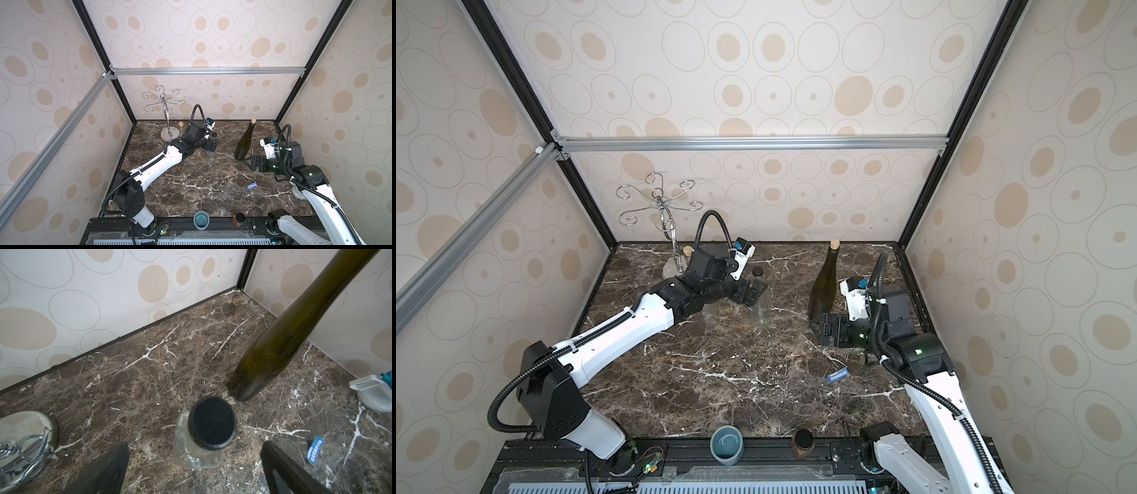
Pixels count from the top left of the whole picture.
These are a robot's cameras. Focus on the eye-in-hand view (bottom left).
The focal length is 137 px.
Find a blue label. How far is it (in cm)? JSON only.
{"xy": [315, 450], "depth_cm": 32.1}
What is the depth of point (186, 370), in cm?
40.3
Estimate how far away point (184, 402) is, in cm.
35.8
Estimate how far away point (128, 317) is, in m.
0.45
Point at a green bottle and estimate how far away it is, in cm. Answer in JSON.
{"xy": [276, 344], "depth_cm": 21.0}
